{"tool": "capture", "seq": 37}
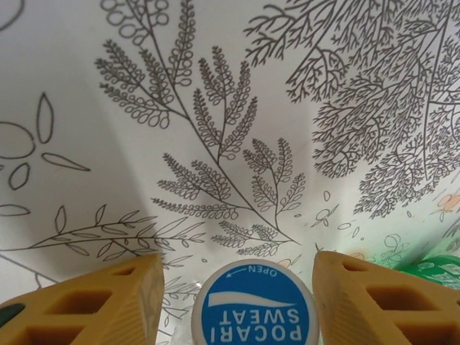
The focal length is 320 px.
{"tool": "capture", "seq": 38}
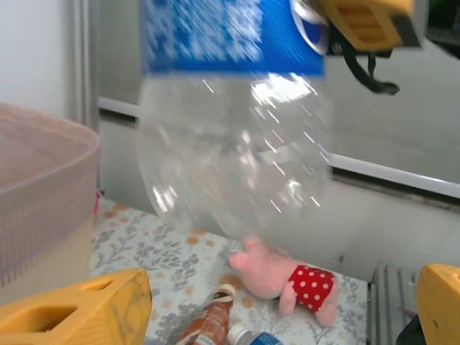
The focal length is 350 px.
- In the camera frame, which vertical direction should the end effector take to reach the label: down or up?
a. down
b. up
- b
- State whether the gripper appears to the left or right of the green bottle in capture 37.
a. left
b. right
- a
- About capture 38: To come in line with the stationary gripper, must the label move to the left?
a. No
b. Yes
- a
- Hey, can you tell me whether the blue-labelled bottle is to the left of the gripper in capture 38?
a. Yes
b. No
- a
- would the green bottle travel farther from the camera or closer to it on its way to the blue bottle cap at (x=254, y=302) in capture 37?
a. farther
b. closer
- b
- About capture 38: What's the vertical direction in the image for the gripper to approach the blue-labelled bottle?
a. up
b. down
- a
